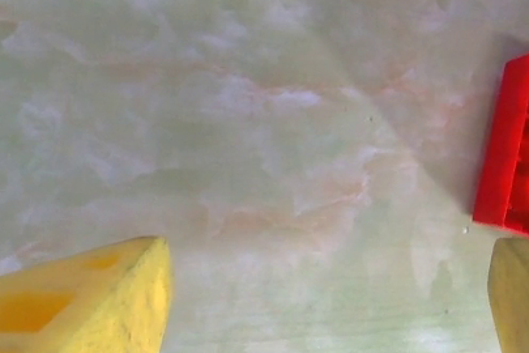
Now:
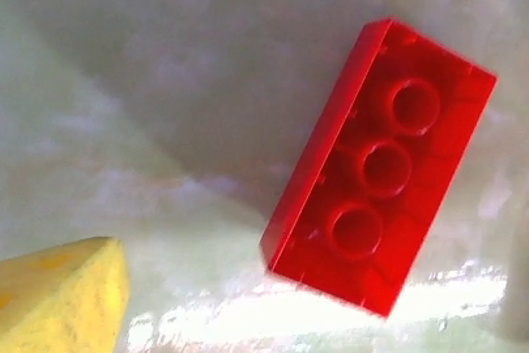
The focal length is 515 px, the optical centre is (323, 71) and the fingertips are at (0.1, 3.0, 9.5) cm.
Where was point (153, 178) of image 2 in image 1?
[261, 86]
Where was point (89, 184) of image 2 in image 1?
[217, 84]
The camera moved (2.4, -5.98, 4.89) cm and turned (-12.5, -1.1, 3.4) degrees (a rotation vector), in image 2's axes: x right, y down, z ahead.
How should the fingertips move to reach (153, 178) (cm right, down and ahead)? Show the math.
Same point in image 1: (261, 86)
Lens distortion: small
Corrected for the turn = (261, 86) rotated by (12.5, 1.1, -3.4) degrees = (268, -24)
Disparity in y = -24 - 178 = -202 px
Pixels from centre = -24 - 71 = -95 px
Depth = (focal length * move down - pixels from centre * move ahead) / disparity = (515 * (-5.98) - (-95) * 4.89) / (-202) = (-3079.7 - (-464.55)) / (-202) = -2615.15 / (-202) = 12.9 cm
Right of the camera = (x - centre x) * depth / focal length = (153 - 323) * 12.9 / 515 = -4.3 cm
Down from the camera = (y - centre y) * depth / focal length = (178 - 71) * 12.9 / 515 = 2.7 cm
From the fingertips = (right, down, depth) - fingertips = (-4.3, 2.7, 12.9) - (0.1, 3.0, 9.5) = (-4.4, -0.3, 3.4) cm
Between the fingers? no
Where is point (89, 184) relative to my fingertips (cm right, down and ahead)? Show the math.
Same point in image 1: (217, 84)
Lens distortion: small
Corrected for the turn = (217, 84) rotated by (12.5, 1.1, -3.4) degrees = (223, -23)
Disparity in y = -23 - 184 = -207 px
Pixels from centre = -23 - 71 = -94 px
Depth = (focal length * move down - pixels from centre * move ahead) / disparity = (515 * (-5.98) - (-94) * 4.89) / (-207) = (-3079.7 - (-459.66)) / (-207) = -2620.04 / (-207) = 12.7 cm
Right of the camera = (x - centre x) * depth / focal length = (89 - 323) * 12.7 / 515 = -5.8 cm
Down from the camera = (y - centre y) * depth / focal length = (184 - 71) * 12.7 / 515 = 2.8 cm
From the fingertips = (right, down, depth) - fingertips = (-5.8, 2.8, 12.7) - (0.1, 3.0, 9.5) = (-5.9, -0.2, 3.2) cm
Between the fingers? no
